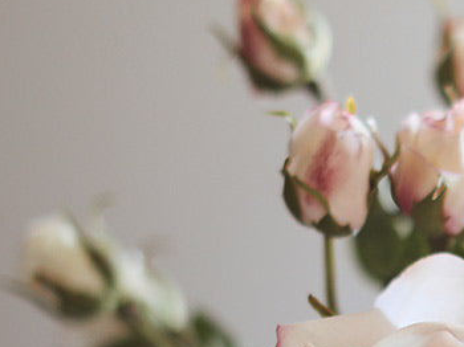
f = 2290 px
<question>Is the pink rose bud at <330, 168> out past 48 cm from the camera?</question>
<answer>yes</answer>
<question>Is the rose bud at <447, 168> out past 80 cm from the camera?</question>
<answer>no</answer>
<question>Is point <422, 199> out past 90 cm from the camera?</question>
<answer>no</answer>
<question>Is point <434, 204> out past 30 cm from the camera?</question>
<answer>yes</answer>
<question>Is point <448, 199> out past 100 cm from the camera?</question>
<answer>no</answer>
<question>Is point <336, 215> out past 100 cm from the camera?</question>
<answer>no</answer>
